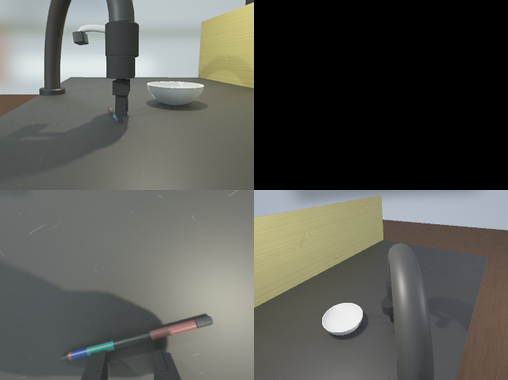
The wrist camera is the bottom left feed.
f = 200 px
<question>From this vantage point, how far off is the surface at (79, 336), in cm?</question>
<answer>16.5 centimeters</answer>
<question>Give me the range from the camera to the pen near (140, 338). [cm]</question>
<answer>15.5 centimeters</answer>
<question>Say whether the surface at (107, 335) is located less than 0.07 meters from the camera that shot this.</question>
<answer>no</answer>
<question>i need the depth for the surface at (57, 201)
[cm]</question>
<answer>14.9 centimeters</answer>
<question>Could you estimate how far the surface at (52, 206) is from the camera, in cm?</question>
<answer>15.0 centimeters</answer>
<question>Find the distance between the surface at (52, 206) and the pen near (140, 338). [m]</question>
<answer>0.123 meters</answer>
